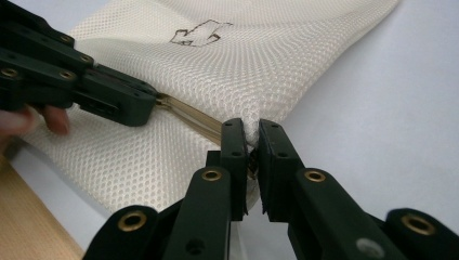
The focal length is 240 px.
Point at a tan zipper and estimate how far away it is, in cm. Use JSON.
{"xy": [189, 116], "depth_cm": 13.1}
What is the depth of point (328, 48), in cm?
16.4
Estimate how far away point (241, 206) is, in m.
0.08
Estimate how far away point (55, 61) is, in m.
0.12
